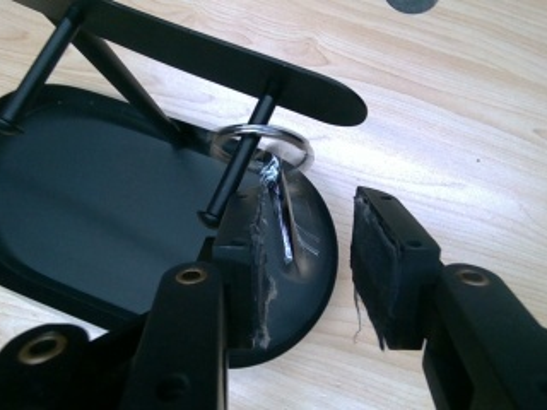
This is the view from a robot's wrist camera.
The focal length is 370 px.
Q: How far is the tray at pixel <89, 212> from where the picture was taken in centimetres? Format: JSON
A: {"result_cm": 29.6}
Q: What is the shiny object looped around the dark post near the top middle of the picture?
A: It is a silver metal ring, like a key ring.
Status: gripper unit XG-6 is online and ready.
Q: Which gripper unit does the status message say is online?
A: The status message says gripper unit XG-6 is online.
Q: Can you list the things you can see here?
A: Black gripper, black tray or stand, metal ring, wood-grain surface
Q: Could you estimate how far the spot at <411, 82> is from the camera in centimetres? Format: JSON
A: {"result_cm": 29.8}
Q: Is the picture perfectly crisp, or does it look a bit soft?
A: The picture looks a bit soft and grainy rather than perfectly crisp.
